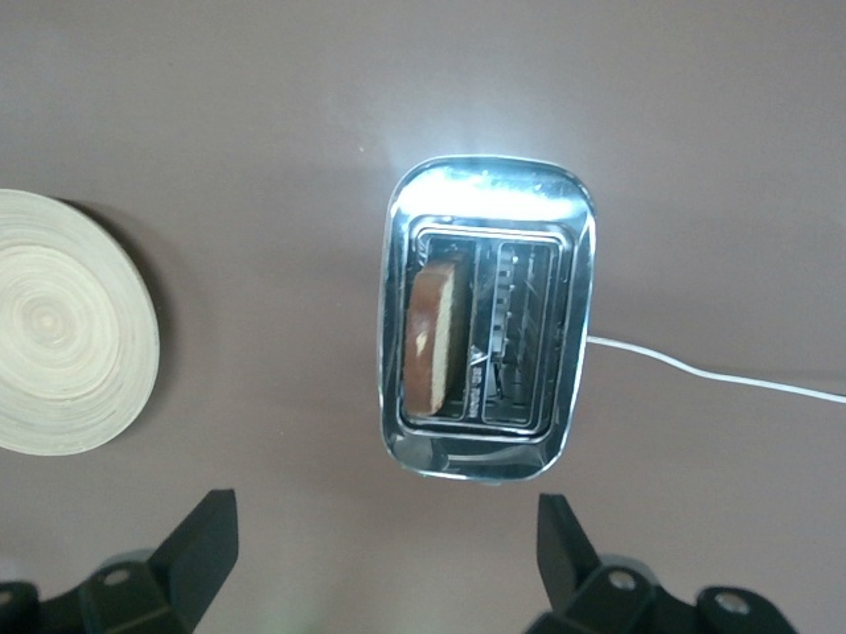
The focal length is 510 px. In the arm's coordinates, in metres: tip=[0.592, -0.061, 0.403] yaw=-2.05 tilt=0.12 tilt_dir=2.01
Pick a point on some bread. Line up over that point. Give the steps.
Bread: pixel (436, 320)
Where the gripper would land: (426, 356)
Gap right in the picture ≈ 0.006 m
Gap up in the picture ≈ 0.022 m
Picture right, in the arm's axes = (cos(yaw), sin(yaw)) = (cos(-2.05), sin(-2.05)) = (-0.461, -0.887)
Picture up, in the arm's axes = (-sin(yaw), cos(yaw)) = (0.887, -0.461)
Move = gap right · picture right + gap up · picture up = 0.006 · (-0.461, -0.887) + 0.022 · (0.887, -0.461) = (0.017, -0.015) m
Target = tip + move = (0.592, -0.061) + (0.017, -0.015) = (0.609, -0.076) m
Distance to move = √(0.017² + (-0.015)²) = 0.023 m
Lined up before moving (within 0.02 m)? 0.023 ≥ 0.02, so no
